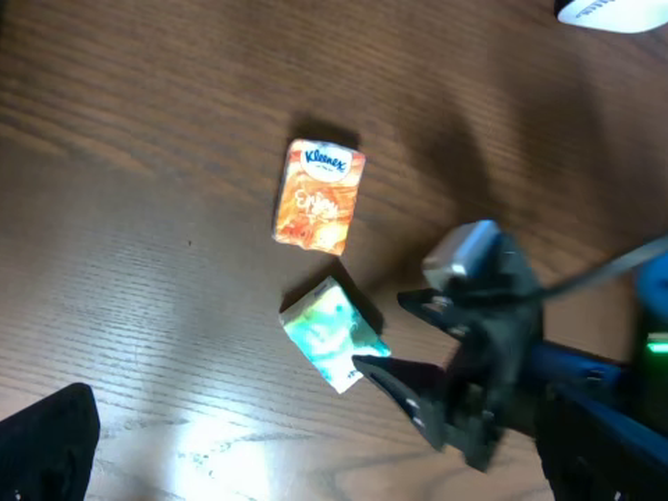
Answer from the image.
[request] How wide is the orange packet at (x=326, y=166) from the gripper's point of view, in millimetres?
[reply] Something like 51 mm.
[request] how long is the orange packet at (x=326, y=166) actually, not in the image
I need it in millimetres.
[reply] around 74 mm
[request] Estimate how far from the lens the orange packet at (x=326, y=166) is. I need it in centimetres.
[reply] Maybe 31.1 cm.
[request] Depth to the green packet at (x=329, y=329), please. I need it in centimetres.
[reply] Close to 33.1 cm.
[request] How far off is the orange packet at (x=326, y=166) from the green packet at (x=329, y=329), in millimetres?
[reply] ~117 mm
